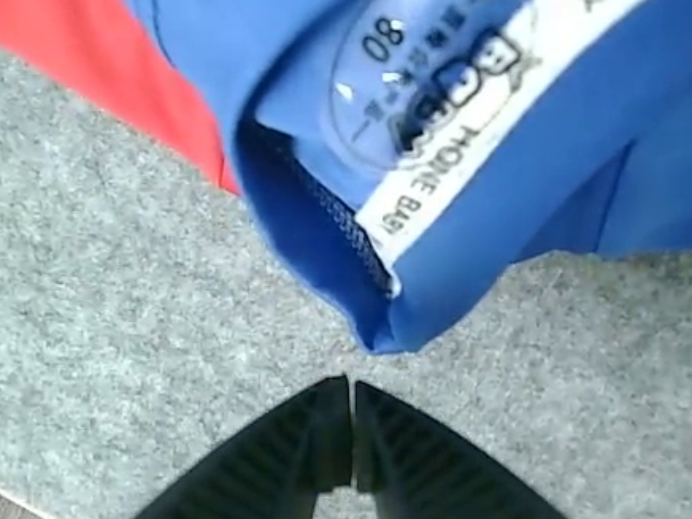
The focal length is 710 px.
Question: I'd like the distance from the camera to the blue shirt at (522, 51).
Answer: 86 millimeters.

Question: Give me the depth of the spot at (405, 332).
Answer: 140 millimeters.

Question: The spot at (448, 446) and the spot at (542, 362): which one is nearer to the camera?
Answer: The spot at (448, 446).

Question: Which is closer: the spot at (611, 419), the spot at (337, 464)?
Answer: The spot at (337, 464).

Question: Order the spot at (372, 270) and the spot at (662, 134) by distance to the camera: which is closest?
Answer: The spot at (662, 134).

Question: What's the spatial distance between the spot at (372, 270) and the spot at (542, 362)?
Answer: 77 millimeters.

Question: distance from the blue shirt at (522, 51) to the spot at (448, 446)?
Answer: 59 millimeters.

